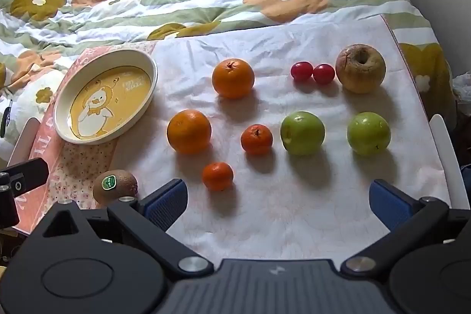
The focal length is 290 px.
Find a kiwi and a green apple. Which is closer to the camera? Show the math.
Kiwi: pixel (116, 183), depth ≈ 29.0 cm
Green apple: pixel (303, 130), depth ≈ 32.4 cm
Comparison: 29.0 < 32.4
Answer: kiwi
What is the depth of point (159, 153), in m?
0.355
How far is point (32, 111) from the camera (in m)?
0.628
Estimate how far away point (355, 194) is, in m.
0.315
